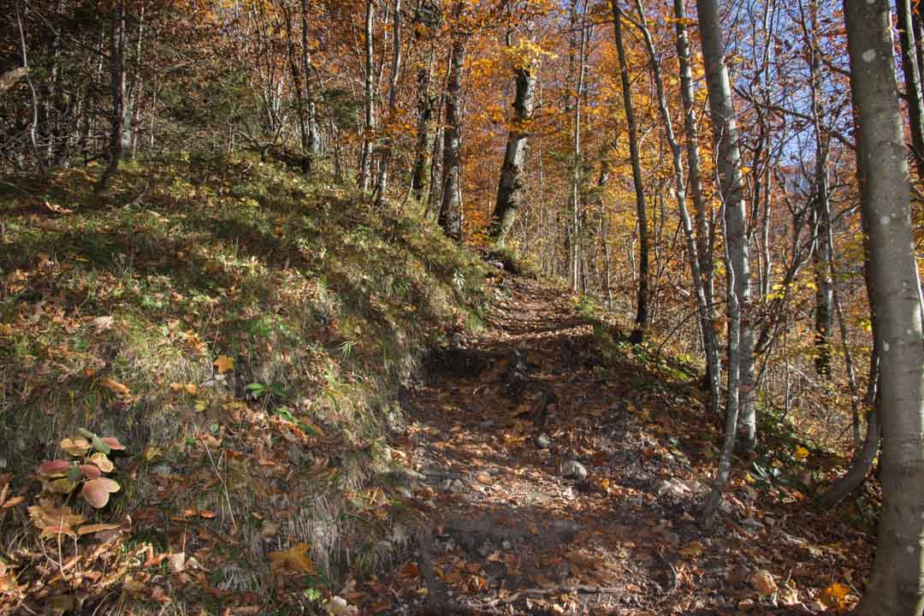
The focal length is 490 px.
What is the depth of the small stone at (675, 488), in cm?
463.3
